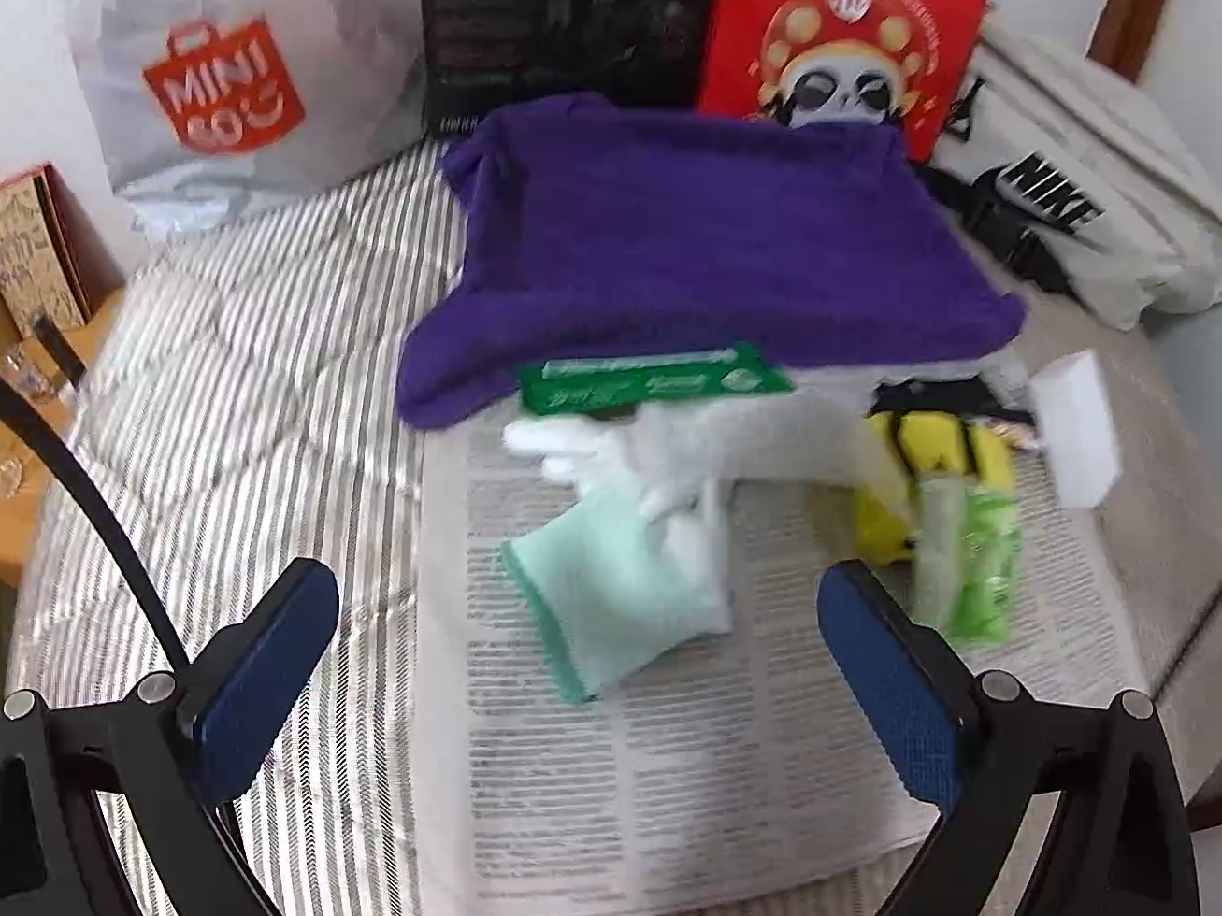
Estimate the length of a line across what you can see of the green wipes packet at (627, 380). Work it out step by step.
True size ≈ 12.4 cm
Edges: (520, 391), (771, 367)
Apparent size = √((771 - 520)² + (391 - 367)²) = 252 px
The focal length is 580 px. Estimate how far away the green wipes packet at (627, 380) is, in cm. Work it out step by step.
Depth = focal length × true size / apparent size = 580 × 12.4 / 252 = 28.5 cm
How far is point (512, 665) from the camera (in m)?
0.201
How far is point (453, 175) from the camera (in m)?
0.336
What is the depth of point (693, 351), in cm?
28.8
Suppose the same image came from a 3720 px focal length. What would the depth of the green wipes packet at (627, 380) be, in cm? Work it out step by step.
Depth = focal length × true size / apparent size = 3720 × 12.4 / 252 = 183.0 cm
